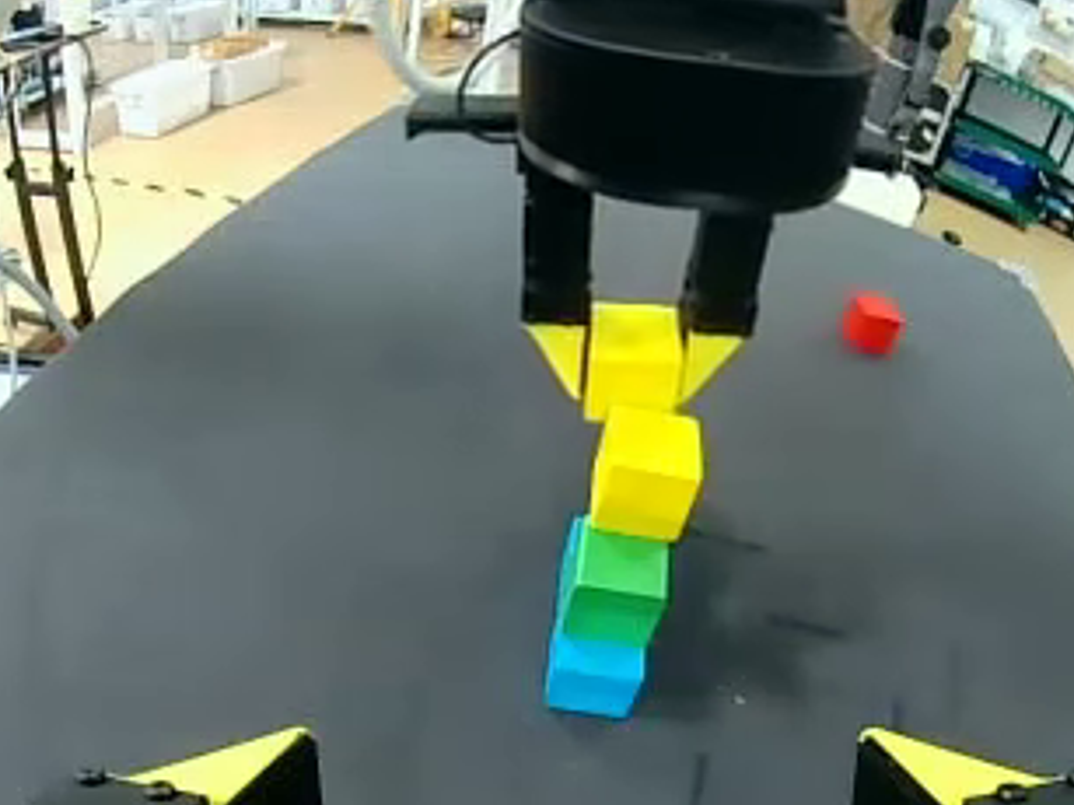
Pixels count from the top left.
If the image were rotated 90 degrees clockwise, would the red cube located at (876, 323) be above or below the green cube located at (610, 575)?
Options: below | above
below
If a divider is placed between the red cube located at (876, 323) and the green cube located at (610, 575), on which side of it in the image does the red cube located at (876, 323) end up, right or left?
Options: left | right
right
If a point cloud filter discards everything beyond a cutoff distance, which of the green cube located at (610, 575) or the red cube located at (876, 323) could survive while the other is cut?
Options: the red cube | the green cube
the green cube
With y pointing up, when moving the mouse from the yellow cube located at (648, 453) to the blue cube located at (596, 680), is the vertical offset positive or negative?
Options: negative | positive
negative
